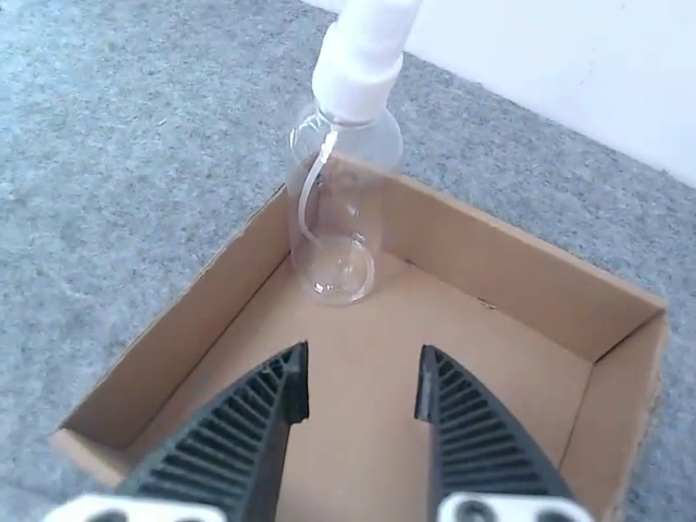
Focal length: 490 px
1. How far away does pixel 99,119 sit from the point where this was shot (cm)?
Around 28.9 cm
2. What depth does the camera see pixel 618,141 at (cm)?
Around 30.3 cm
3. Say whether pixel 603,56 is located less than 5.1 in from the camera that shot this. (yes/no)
No
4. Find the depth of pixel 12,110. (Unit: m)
Around 0.287 m
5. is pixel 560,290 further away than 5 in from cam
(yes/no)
Yes
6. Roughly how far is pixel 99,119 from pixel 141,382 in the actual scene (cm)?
Around 18.1 cm
